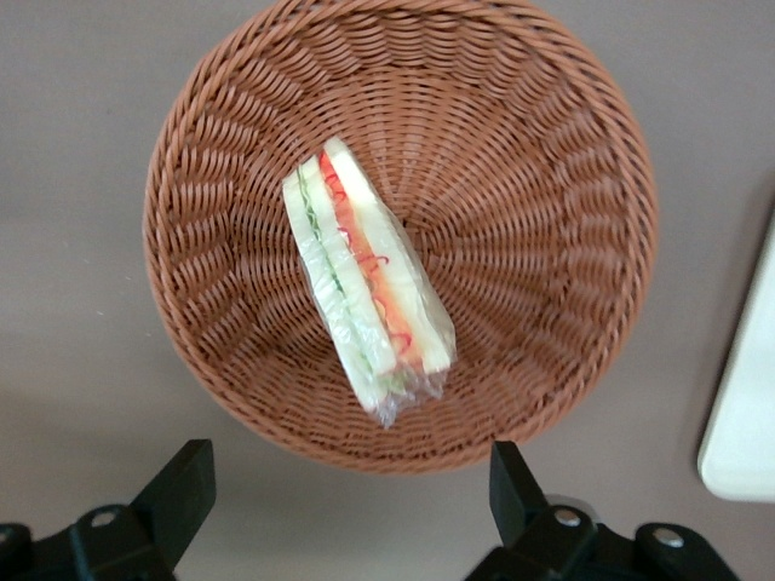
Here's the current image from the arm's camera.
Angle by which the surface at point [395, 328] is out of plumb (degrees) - 46°
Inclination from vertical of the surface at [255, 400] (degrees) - 26°
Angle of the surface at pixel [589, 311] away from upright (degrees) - 28°
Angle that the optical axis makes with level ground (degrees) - 72°
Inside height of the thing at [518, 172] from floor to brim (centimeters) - 4.7 cm
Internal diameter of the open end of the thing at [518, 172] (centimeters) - 27.5 cm
